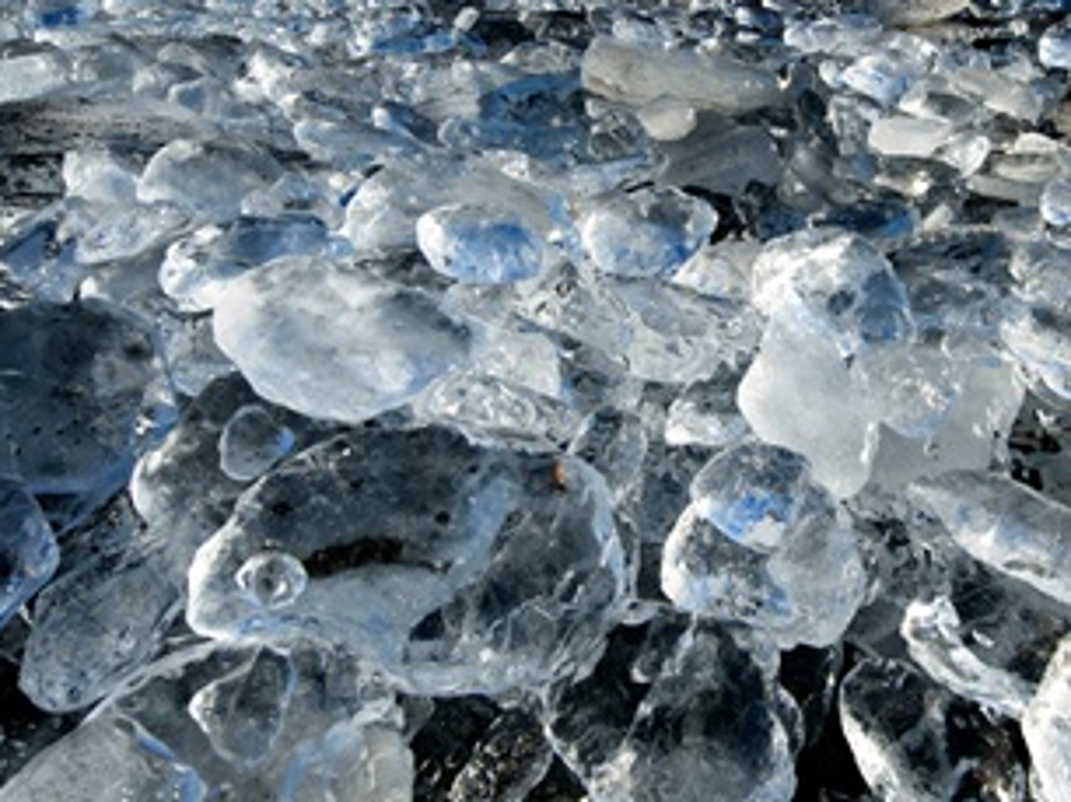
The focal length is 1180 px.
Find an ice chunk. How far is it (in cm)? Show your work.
Position in the image: (421, 562)
Endpoints: (197, 551), (624, 569)
Apparent span = sqrt((624 - 197)^2 + (569 - 551)^2) = 427 px
True span: about 20.1 cm
Distance = focal length * true span / apparent span = 1180 * 20.1 / 427 = 55.5 cm
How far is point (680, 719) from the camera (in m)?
0.519
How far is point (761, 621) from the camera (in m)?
0.562
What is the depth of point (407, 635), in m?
0.539
